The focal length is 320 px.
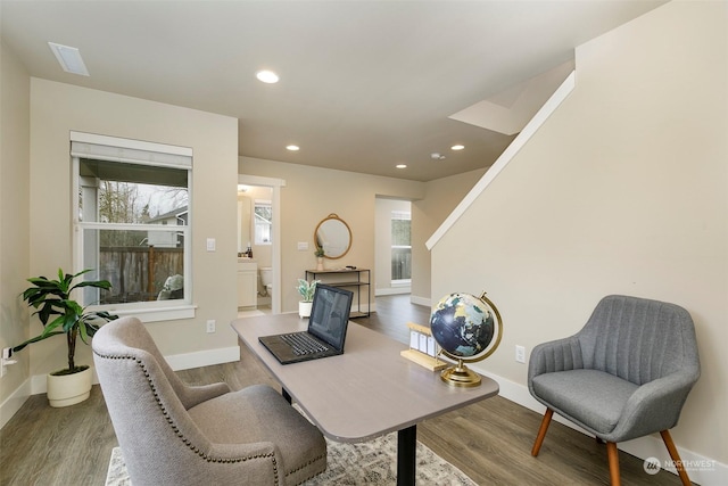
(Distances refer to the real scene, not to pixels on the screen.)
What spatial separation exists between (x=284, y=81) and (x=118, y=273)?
7.52 ft

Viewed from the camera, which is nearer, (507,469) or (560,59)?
(507,469)

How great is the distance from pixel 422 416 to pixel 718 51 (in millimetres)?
2234

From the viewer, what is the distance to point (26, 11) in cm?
179

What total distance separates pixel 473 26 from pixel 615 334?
6.40 ft

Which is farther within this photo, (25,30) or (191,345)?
(191,345)

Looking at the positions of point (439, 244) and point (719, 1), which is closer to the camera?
point (719, 1)

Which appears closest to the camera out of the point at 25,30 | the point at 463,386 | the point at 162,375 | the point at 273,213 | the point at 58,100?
the point at 162,375

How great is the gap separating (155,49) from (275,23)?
906 mm

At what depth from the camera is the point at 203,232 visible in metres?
3.17

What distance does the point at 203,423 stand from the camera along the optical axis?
4.00 ft

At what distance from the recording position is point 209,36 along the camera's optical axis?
198cm

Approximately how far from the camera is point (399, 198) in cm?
641

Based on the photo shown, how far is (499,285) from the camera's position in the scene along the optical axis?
8.59ft

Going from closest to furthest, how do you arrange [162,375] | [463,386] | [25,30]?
[162,375]
[463,386]
[25,30]

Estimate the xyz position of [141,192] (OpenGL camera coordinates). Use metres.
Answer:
(-2.11, 0.48, -3.05)

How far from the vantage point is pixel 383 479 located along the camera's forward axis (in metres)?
1.63

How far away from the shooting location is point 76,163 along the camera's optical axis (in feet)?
8.95

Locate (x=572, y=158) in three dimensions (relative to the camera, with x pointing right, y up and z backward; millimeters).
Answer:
(1393, 562, -2143)

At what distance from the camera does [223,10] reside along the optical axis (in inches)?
69.0

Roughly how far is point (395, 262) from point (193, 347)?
5936 mm

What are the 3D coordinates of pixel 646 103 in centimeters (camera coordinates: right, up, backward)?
(160, 79, -182)

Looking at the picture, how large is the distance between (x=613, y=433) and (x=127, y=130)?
393 cm
